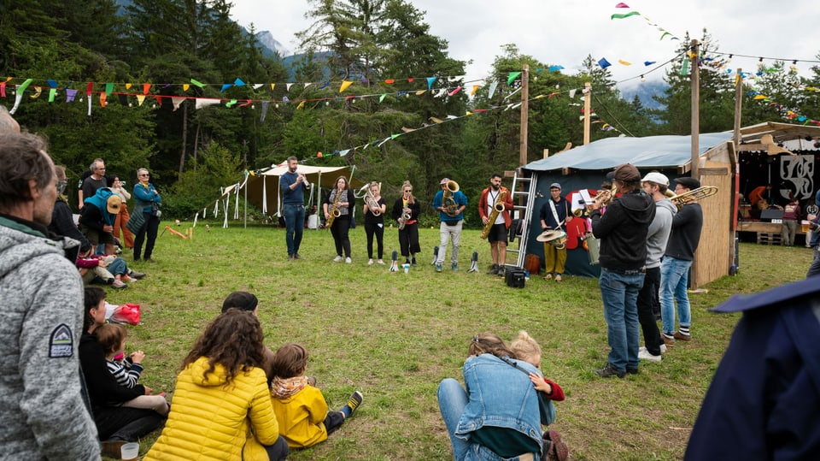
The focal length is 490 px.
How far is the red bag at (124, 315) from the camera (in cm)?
506.6
